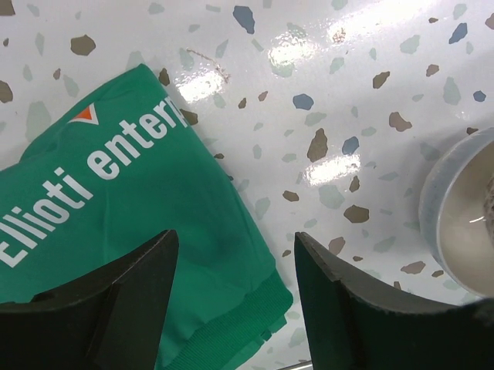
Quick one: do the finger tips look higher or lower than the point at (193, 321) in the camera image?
higher
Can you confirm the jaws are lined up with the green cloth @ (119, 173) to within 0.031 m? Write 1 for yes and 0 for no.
0
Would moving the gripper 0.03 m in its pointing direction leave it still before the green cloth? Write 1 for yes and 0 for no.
1
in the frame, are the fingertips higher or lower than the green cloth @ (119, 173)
lower
